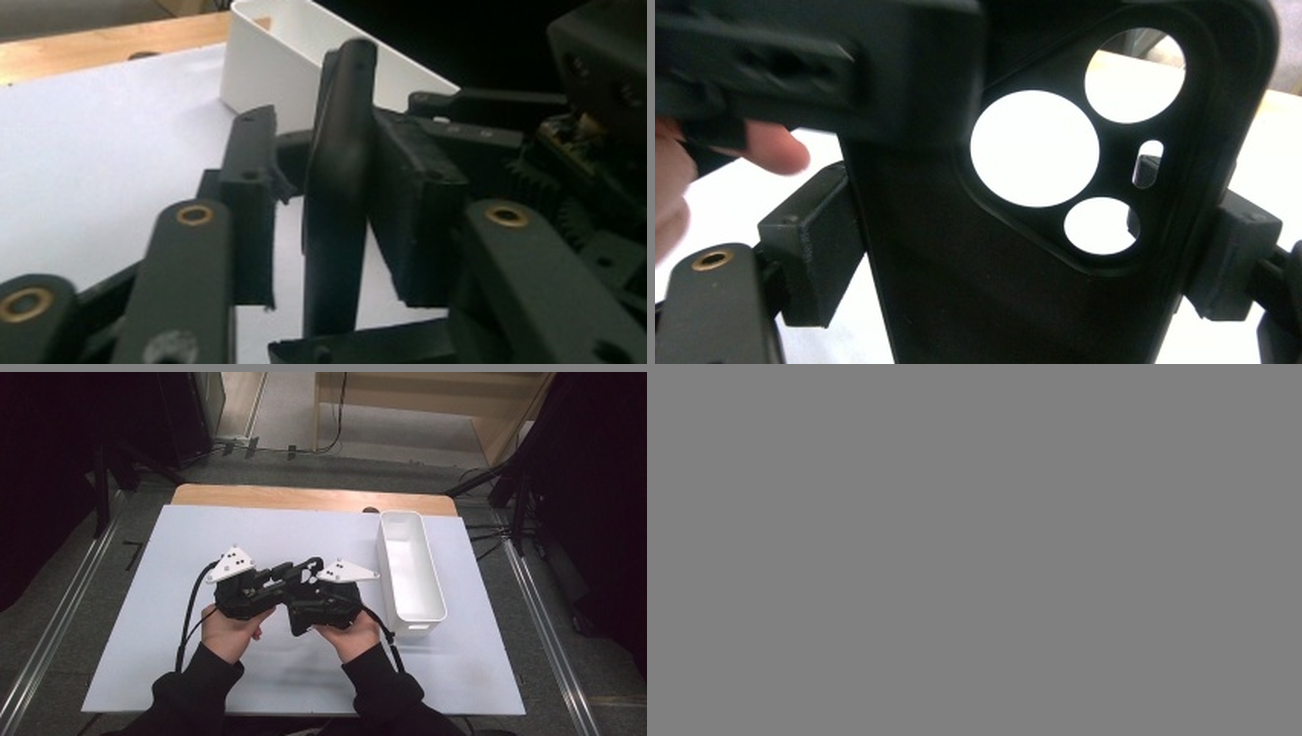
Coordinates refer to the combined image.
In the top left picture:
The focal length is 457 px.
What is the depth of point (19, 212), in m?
0.285
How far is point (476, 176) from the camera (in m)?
0.146
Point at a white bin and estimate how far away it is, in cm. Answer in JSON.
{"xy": [292, 57], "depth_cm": 34.6}
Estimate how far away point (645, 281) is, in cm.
10.0
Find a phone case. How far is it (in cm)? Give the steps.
Pixel: (338, 193)
Endpoints: (307, 184), (368, 190)
Span in pixels = √((368 - 307)² + (190 - 184)²) = 61 px
Actual span ≈ 1.4 cm
Distance from the camera = focal length · actual span / span in pixels = 457 · 1.4 / 61 = 10.5 cm
